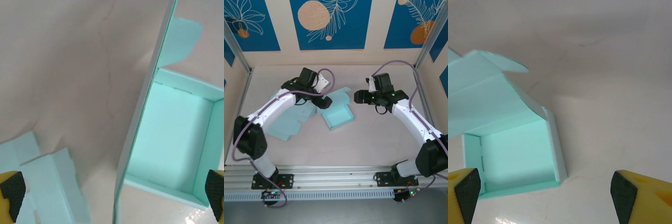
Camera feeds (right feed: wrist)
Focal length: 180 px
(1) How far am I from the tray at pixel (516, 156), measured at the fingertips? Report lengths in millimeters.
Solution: roughly 221 mm
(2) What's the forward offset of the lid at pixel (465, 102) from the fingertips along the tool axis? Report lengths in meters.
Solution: 0.12 m or so.
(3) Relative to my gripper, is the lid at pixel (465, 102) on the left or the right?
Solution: Left, as far as I can tell.
